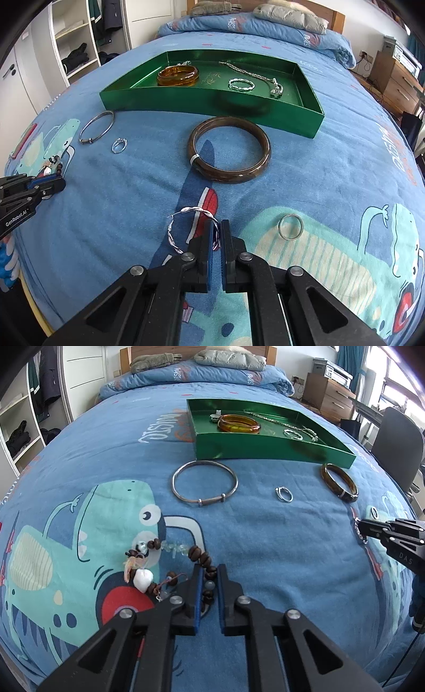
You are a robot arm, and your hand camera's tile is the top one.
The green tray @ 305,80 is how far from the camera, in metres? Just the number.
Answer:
0.190
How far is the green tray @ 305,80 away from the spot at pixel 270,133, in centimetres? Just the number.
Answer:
13.7
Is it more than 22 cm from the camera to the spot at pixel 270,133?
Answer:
no
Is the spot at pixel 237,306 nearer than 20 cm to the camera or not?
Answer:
yes
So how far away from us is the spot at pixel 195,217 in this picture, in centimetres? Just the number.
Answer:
11.8
